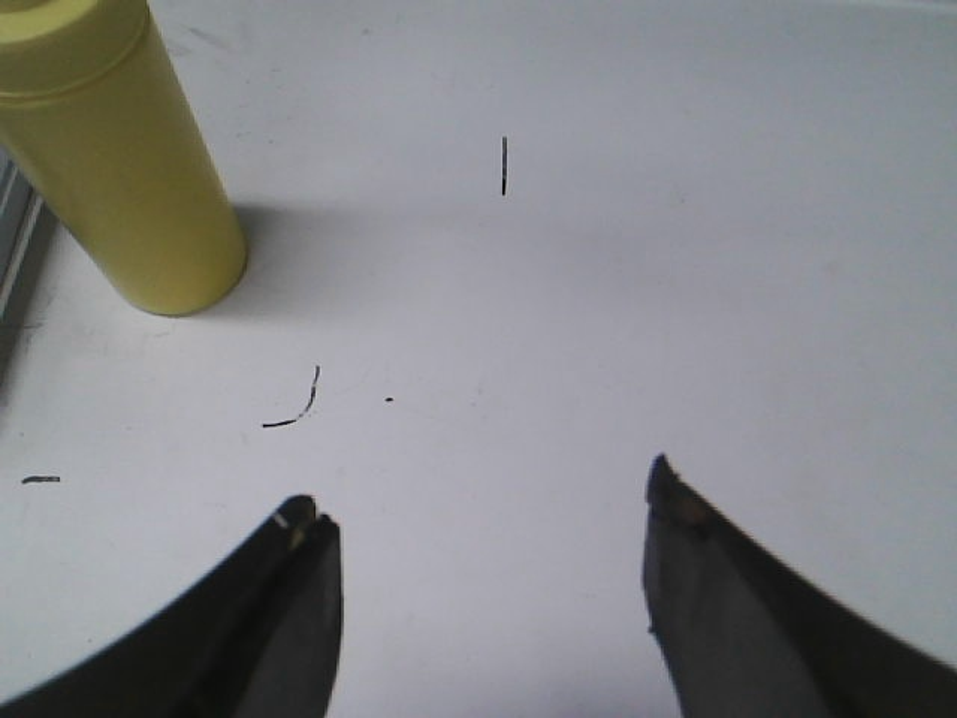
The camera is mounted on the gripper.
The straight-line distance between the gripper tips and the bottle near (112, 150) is 202 millimeters.
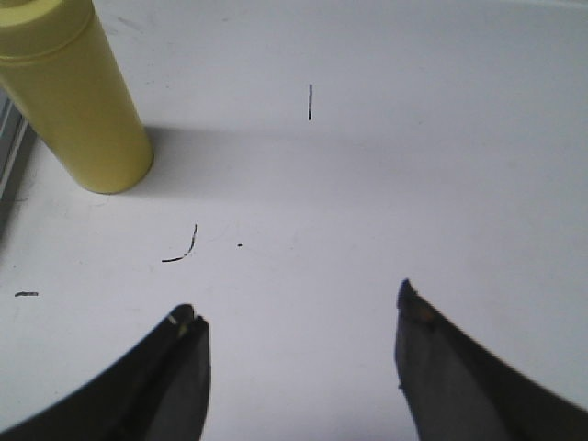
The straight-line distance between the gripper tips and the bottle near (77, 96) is 204 millimeters.
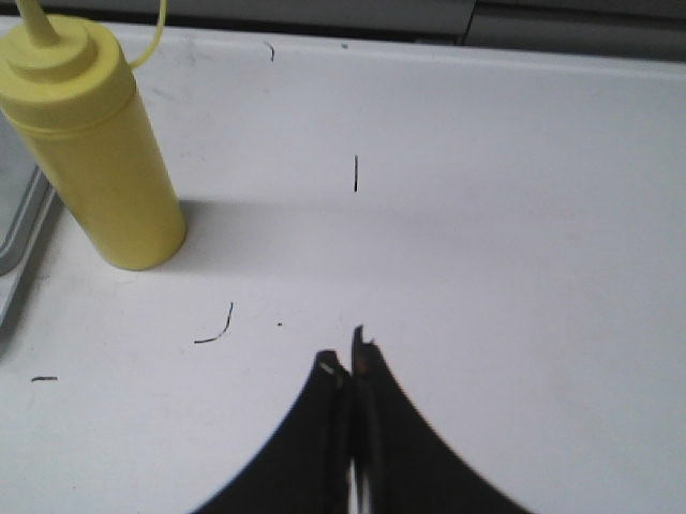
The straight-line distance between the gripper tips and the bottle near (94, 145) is 209 millimeters.
